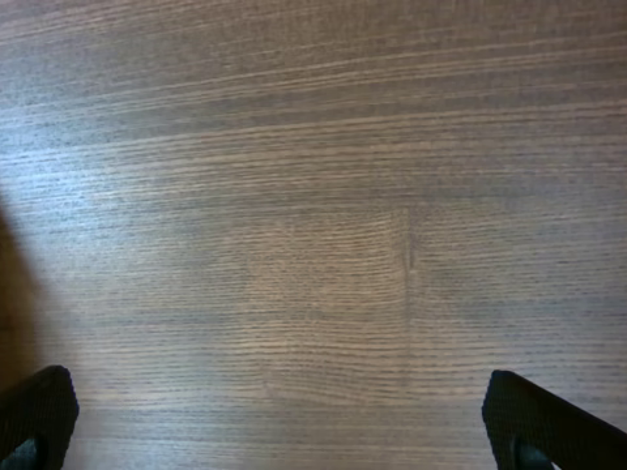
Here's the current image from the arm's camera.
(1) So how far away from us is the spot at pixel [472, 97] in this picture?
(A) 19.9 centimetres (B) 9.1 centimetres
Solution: A
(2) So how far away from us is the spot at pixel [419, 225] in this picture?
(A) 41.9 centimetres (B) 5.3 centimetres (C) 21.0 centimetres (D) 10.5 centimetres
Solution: C
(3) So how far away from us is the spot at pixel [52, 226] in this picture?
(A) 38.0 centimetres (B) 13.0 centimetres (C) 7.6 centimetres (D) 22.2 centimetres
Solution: D
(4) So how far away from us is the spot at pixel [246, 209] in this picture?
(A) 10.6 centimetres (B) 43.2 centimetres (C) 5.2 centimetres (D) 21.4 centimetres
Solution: D
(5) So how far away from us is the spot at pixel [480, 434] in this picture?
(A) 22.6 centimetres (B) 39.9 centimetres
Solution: A
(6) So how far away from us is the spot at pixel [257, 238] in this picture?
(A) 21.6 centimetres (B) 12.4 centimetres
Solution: A
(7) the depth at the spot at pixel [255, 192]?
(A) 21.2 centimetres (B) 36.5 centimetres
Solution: A
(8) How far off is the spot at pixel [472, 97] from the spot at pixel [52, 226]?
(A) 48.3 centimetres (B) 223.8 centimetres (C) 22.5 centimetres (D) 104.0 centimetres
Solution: C
